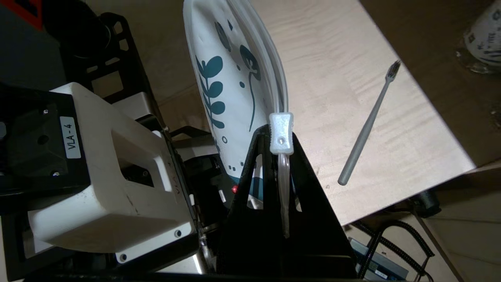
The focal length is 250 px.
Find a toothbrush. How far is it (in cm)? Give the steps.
Location: (368, 125)
Opposite edges: (341, 185), (397, 60)
Size in the image = sqrt((397 - 341)**2 + (185 - 60)**2) = 137 px
Physical size ~ 17.8 cm
Distance from the camera = focal length * physical size / size in the image = 250 * 17.8 / 137 = 32.5 cm
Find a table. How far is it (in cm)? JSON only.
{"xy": [332, 58], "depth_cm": 35.0}
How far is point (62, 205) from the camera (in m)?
0.200
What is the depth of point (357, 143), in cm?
31.2
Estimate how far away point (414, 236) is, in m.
0.917
